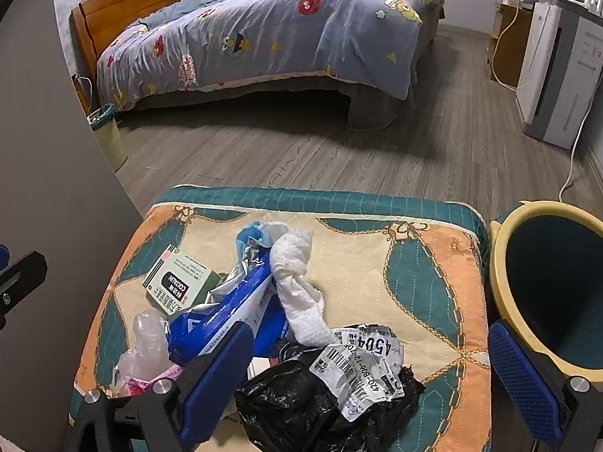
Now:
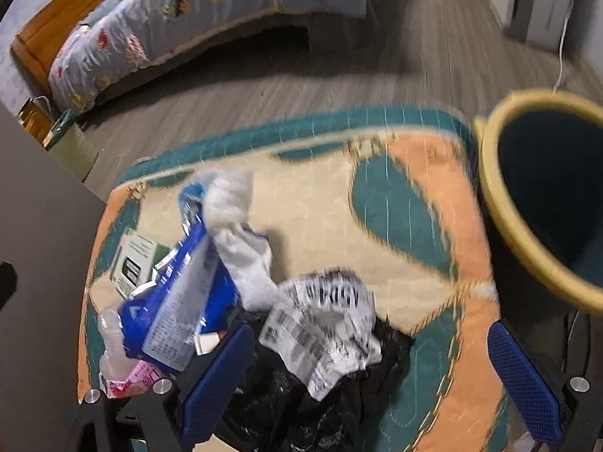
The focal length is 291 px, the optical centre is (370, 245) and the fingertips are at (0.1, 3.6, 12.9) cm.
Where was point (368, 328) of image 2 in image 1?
[395, 372]
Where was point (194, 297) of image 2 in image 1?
[249, 325]
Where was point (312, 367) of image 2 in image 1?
[348, 396]
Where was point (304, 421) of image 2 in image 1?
[331, 439]
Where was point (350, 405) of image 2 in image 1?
[375, 428]
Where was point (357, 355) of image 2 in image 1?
[385, 391]
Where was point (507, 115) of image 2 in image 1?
[520, 218]
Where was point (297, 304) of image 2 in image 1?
[346, 345]
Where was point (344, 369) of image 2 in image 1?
[375, 399]
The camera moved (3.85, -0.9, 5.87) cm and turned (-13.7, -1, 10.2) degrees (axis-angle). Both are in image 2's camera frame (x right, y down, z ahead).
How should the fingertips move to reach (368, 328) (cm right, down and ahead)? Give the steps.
Match in image 1: (395, 372)
Lens distortion: too large to triangulate
Depth ≈ 17.1 cm
Right of the camera = (x - centre x) · depth / focal length = (368 - 370) · 17.1 / 291 = -0.1 cm
Down from the camera = (y - centre y) · depth / focal length = (328 - 245) · 17.1 / 291 = 4.9 cm
From the fingertips = (right, down, depth) - fingertips = (-0.1, 4.9, 17.1) - (0.1, 3.6, 12.9) = (-0.2, 1.3, 4.2) cm
Between the fingers? no
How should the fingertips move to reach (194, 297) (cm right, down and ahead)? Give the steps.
Match in image 1: (249, 325)
Lens distortion: too large to triangulate
Depth ≈ 18.1 cm
Right of the camera ≈ -12.8 cm
Down from the camera ≈ 3.8 cm
From the fingertips = (right, down, depth) - fingertips = (-12.8, 3.8, 18.1) - (0.1, 3.6, 12.9) = (-12.9, 0.2, 5.2) cm
Between the fingers? no
